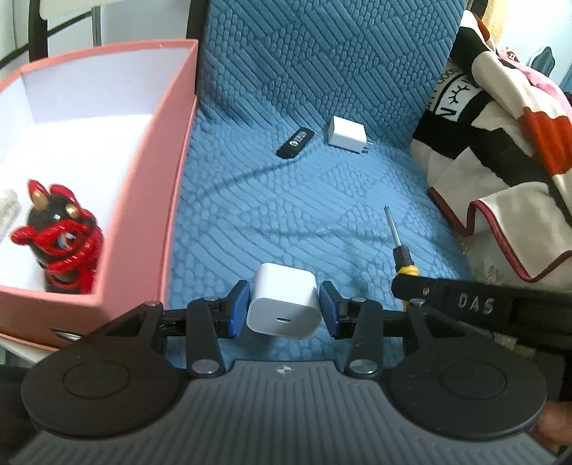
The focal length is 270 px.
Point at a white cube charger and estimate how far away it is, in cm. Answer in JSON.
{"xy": [285, 304], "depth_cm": 13.4}
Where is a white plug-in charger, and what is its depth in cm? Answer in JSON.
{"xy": [346, 134], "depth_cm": 38.8}
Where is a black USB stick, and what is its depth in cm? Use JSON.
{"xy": [296, 142], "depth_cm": 36.7}
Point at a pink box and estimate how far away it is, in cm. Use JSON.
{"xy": [100, 121], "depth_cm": 32.5}
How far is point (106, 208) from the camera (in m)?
0.240
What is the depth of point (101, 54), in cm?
25.5
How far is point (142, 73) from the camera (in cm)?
29.9
